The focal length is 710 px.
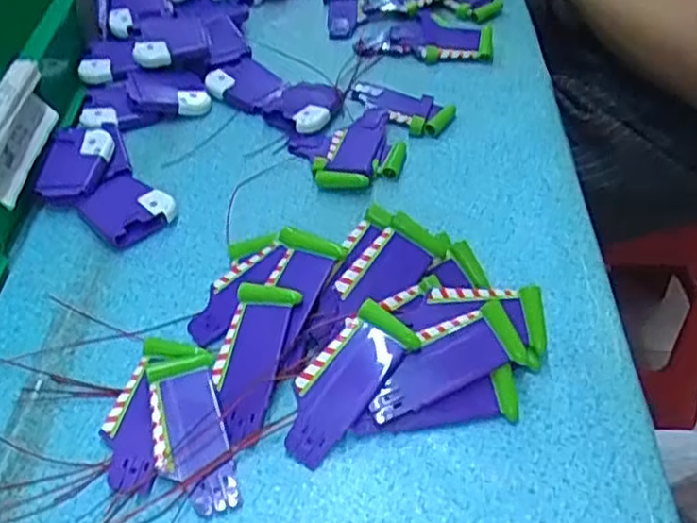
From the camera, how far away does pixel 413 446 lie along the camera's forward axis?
371 millimetres

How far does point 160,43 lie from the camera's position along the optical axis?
583 mm

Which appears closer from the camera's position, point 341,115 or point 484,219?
point 484,219

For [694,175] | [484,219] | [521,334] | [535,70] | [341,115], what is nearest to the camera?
[521,334]

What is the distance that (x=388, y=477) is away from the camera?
359 millimetres

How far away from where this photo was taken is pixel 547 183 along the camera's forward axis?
51.6 centimetres

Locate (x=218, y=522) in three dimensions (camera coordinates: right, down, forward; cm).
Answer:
(-6.4, 12.8, 34.7)

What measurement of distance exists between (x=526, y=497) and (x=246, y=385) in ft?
0.509

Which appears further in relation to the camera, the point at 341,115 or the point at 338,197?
the point at 341,115

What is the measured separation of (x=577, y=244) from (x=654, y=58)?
0.373 m

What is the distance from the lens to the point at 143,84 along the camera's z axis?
57.6 cm

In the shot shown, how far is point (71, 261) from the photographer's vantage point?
0.469 meters

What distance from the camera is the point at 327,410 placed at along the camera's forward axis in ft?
1.230

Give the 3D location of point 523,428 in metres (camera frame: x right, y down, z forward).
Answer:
(0.093, 0.089, 0.378)

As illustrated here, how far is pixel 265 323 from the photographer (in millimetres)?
401

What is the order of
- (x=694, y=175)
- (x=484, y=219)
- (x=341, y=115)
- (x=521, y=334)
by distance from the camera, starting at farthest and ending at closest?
(x=694, y=175), (x=341, y=115), (x=484, y=219), (x=521, y=334)

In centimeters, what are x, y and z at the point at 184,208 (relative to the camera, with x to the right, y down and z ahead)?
(-11.6, -3.8, 50.2)

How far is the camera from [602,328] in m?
0.420

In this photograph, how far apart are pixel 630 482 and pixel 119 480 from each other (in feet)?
0.841

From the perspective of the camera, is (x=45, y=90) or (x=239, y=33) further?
(x=239, y=33)

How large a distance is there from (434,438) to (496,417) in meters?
0.035

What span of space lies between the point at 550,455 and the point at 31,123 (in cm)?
39.9

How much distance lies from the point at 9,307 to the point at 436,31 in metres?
0.426
